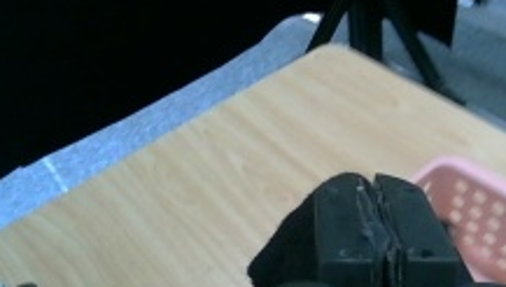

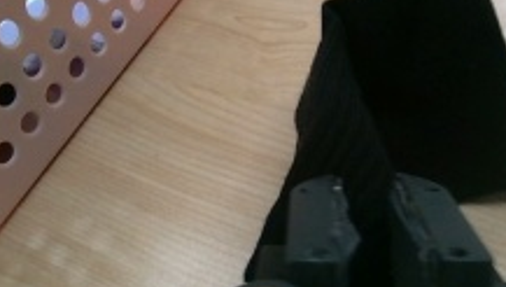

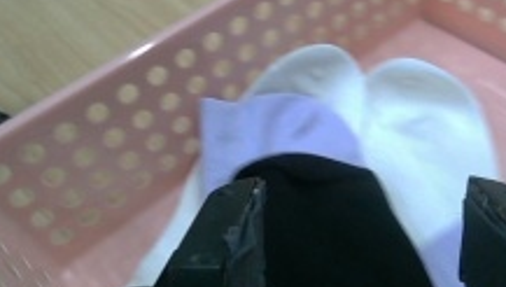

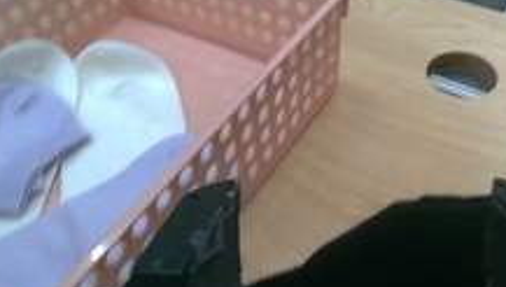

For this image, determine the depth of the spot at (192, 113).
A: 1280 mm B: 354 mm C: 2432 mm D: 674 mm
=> B
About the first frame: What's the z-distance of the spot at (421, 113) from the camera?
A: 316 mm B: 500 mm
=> B
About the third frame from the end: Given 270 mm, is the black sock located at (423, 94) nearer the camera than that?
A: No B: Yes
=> B
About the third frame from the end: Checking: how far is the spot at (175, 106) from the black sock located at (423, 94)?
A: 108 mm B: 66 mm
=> A
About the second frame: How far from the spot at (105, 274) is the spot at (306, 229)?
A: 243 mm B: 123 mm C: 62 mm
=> B
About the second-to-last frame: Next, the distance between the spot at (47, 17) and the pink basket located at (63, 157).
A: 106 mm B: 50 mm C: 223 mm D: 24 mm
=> C
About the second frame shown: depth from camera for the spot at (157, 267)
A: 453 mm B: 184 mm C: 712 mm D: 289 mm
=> B
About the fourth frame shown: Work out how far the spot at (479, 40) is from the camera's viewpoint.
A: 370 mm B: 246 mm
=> A
